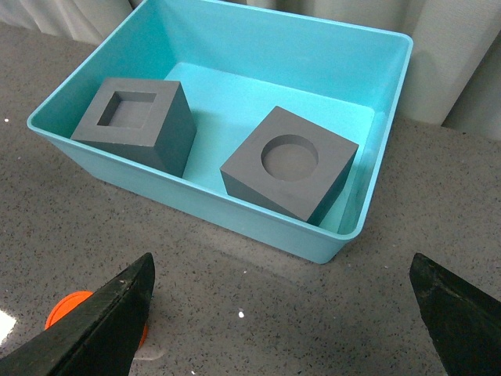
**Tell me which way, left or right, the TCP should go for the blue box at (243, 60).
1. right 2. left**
2

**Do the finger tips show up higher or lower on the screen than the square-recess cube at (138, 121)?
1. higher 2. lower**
2

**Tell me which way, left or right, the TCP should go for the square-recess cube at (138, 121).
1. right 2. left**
2

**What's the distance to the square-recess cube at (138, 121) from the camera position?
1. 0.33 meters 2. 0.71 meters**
1

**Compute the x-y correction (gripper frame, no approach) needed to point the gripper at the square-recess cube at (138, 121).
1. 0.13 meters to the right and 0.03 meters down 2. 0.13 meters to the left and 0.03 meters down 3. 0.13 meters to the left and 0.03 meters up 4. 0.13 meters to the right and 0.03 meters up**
2

